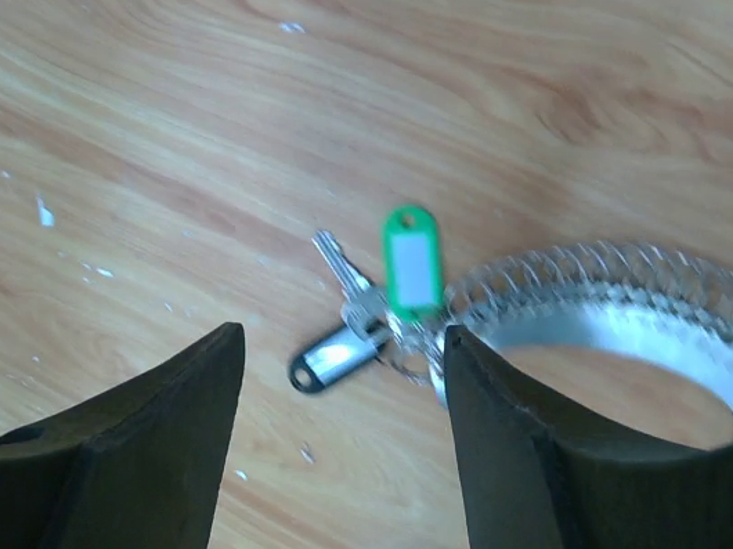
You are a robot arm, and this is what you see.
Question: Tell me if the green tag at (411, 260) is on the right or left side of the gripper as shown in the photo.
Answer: right

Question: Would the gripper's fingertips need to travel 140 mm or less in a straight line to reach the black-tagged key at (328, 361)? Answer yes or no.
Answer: yes

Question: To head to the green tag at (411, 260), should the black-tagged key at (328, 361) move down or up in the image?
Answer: up

